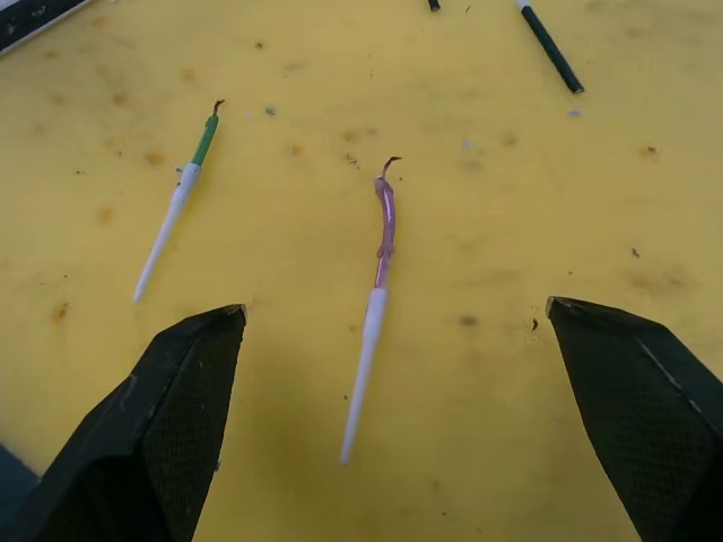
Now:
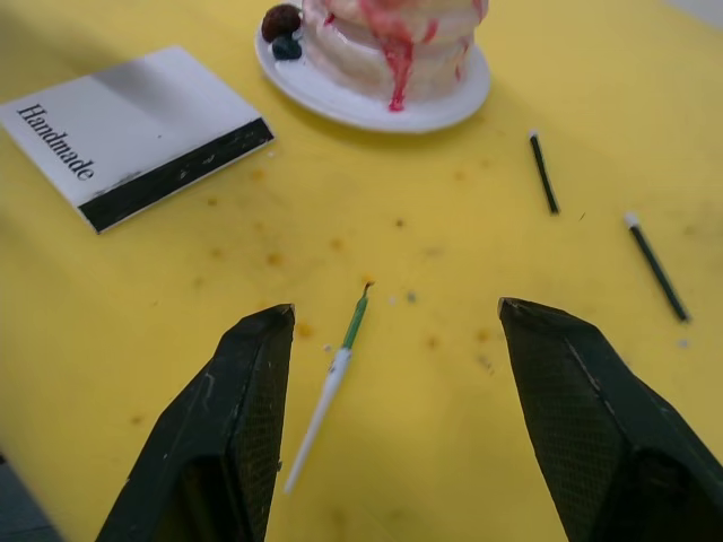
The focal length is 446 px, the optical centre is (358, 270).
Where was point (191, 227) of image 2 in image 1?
[28, 81]
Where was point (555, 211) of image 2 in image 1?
[435, 7]
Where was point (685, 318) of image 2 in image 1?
[577, 91]
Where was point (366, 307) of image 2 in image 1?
[218, 124]
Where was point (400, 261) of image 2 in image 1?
[258, 80]
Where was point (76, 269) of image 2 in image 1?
out of view
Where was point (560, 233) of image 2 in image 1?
[442, 29]
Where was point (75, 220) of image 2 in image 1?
out of view
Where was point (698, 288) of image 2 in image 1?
[598, 61]
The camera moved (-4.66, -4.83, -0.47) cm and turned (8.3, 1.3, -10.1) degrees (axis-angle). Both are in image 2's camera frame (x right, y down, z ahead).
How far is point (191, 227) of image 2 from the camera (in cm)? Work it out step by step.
Match in image 1: (28, 81)
Lens distortion: small
Corrected for the turn = (28, 81) rotated by (-8.3, -1.3, 10.1) degrees = (63, 98)
Shift in y = 98 − 227 = -129 px
Pixels from centre = 98 − 270 = -172 px
Depth = (focal length × move down − pixels from centre × move ahead) / shift = (446 × (-4.83) − (-172) × (-0.47)) / (-129) = (-2154.18 − 80.84) / (-129) = -2235.02 / (-129) = 17.3 cm
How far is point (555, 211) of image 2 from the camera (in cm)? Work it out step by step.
Match in image 1: (435, 7)
Lens distortion: small
Corrected for the turn = (435, 7) rotated by (-8.3, -1.3, 10.1) degrees = (456, 103)
Shift in y = 103 − 211 = -108 px
Pixels from centre = 103 − 270 = -167 px
Depth = (focal length × move down − pixels from centre × move ahead) / shift = (446 × (-4.83) − (-167) × (-0.47)) / (-108) = (-2154.18 − 78.49) / (-108) = -2232.67 / (-108) = 20.7 cm
